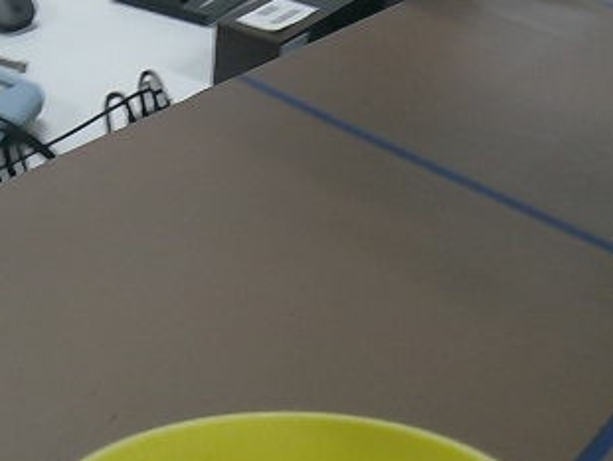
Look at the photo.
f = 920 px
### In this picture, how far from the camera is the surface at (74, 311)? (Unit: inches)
19.8 inches

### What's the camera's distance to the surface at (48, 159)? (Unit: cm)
64.4 centimeters

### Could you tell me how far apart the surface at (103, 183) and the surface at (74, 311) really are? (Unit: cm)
13.4 centimeters

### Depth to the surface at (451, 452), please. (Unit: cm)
14.4 centimeters

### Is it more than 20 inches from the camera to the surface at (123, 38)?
yep

